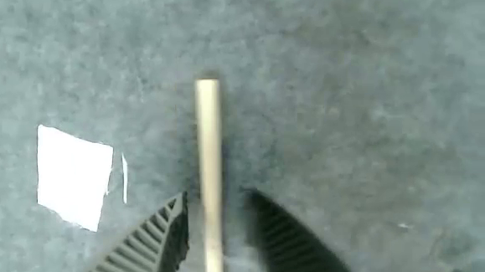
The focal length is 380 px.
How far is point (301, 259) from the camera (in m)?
0.095
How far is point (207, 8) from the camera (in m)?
0.105
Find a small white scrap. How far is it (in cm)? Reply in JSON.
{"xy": [74, 165], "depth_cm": 11.7}
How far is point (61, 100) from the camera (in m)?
0.111
